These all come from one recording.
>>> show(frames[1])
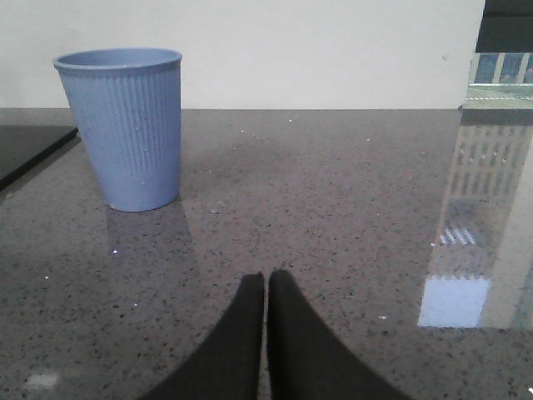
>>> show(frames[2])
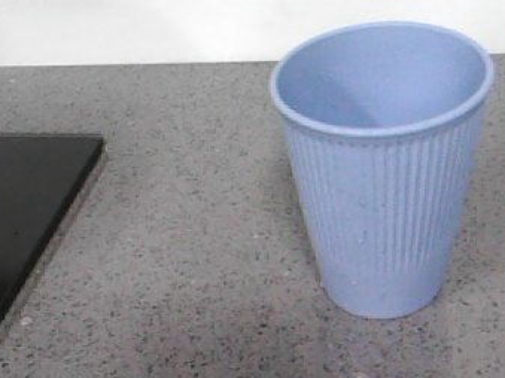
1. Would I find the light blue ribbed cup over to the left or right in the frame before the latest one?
left
